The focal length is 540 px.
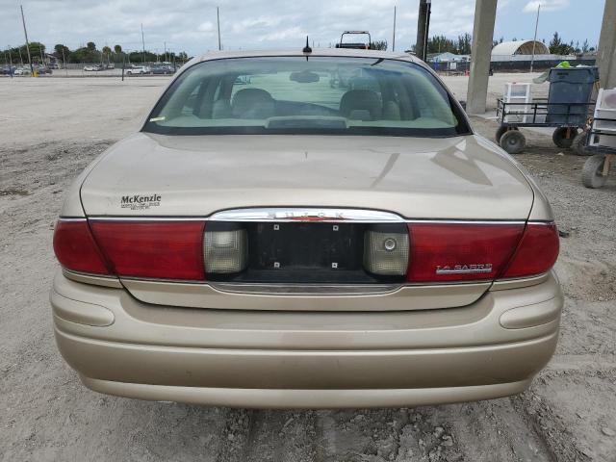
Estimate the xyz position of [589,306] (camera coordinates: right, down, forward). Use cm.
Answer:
(181, 49, 349)

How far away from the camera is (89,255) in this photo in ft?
5.83

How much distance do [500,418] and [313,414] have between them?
83 centimetres

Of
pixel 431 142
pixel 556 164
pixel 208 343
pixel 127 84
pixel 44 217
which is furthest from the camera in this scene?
pixel 127 84

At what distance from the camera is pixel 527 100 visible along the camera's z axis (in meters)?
9.91

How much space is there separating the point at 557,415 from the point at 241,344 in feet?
5.11

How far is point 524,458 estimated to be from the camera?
212cm

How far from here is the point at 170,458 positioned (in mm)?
2141

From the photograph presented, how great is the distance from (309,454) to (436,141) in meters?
1.41

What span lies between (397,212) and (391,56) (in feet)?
5.88

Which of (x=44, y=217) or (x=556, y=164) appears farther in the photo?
(x=556, y=164)

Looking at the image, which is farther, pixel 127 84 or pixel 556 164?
pixel 127 84

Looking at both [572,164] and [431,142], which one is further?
[572,164]

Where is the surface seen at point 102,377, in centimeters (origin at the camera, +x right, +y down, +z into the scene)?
(-69, 49, 182)

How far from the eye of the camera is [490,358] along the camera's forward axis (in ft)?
5.71

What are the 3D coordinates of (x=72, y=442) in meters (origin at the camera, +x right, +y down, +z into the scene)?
(-0.97, 0.87, 2.24)

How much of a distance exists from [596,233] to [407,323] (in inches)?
157

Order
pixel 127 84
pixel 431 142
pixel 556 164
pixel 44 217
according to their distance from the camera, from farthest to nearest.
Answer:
pixel 127 84
pixel 556 164
pixel 44 217
pixel 431 142

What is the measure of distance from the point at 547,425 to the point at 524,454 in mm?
245

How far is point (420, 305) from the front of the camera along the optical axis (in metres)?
1.75

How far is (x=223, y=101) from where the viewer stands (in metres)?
2.75

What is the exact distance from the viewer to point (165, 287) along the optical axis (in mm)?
1761

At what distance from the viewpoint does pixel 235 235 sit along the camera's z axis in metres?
1.70
